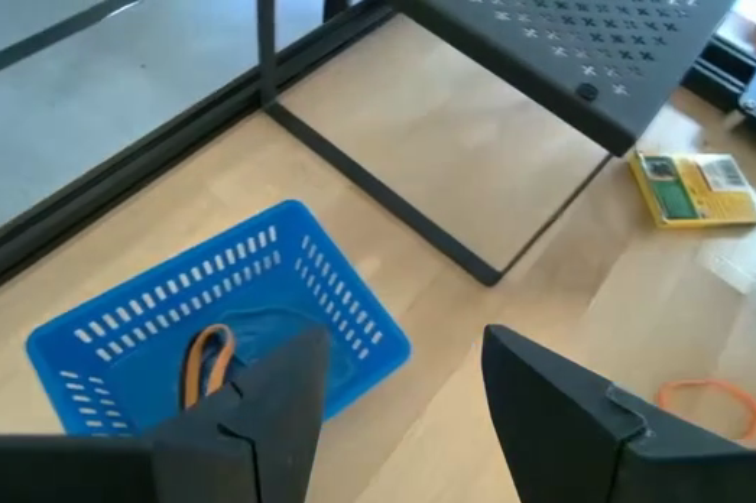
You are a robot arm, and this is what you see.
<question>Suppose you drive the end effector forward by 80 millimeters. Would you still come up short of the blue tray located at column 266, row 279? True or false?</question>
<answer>True</answer>
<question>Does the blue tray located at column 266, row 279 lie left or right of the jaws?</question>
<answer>Left</answer>
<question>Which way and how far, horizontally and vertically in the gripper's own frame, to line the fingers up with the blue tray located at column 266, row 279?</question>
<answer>71 millimeters to the left, then 57 millimeters down</answer>
